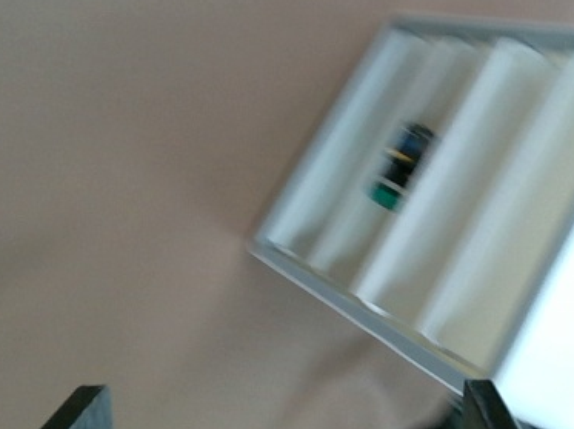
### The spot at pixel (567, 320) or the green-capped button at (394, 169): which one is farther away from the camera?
the green-capped button at (394, 169)

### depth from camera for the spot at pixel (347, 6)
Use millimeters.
566 mm

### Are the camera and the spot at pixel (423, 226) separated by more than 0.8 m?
no

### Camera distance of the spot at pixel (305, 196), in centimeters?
59.6 cm

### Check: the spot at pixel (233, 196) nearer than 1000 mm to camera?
yes

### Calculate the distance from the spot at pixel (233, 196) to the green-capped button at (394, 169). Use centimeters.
15.5 cm

